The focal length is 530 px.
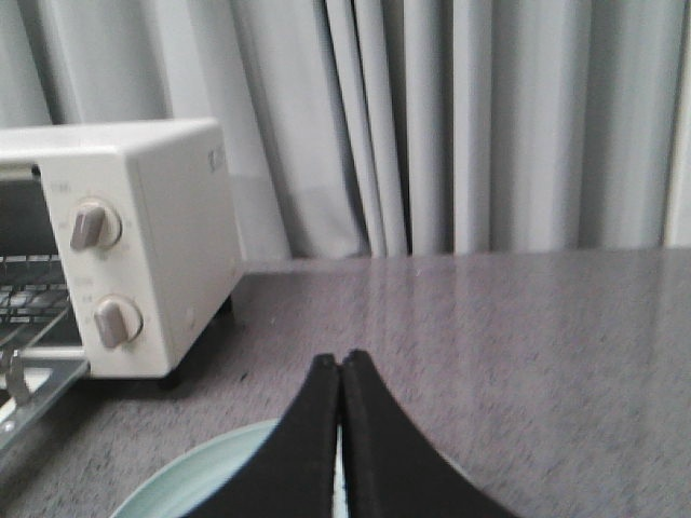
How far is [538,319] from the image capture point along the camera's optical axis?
20.71 inches

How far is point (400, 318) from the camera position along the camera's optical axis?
21.66 inches

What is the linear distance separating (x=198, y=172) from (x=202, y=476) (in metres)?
0.261

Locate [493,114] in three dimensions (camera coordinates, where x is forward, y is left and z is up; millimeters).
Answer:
(693, -189, 174)

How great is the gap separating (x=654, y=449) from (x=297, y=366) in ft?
0.909

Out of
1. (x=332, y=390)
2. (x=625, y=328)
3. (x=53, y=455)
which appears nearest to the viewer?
(x=332, y=390)

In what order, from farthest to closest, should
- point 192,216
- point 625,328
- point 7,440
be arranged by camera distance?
1. point 625,328
2. point 192,216
3. point 7,440

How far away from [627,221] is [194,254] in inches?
22.07

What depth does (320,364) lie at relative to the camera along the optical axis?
4.15 inches

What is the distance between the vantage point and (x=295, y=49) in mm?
685

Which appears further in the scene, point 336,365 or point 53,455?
point 53,455

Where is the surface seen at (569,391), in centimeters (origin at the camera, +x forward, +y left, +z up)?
(41.1, -17.0, -11.1)

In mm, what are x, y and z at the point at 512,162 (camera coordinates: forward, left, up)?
(703, -216, 113)

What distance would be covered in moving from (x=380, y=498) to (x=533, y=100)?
684mm

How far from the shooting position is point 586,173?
27.70 inches

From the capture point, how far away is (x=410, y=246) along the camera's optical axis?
0.755 m

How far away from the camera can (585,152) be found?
2.287 feet

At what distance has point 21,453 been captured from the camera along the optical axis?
384mm

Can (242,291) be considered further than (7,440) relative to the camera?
Yes

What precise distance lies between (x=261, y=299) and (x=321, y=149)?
0.738ft

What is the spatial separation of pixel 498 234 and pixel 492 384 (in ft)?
1.151

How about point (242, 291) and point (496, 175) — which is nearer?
point (242, 291)

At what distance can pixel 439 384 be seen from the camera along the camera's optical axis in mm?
432
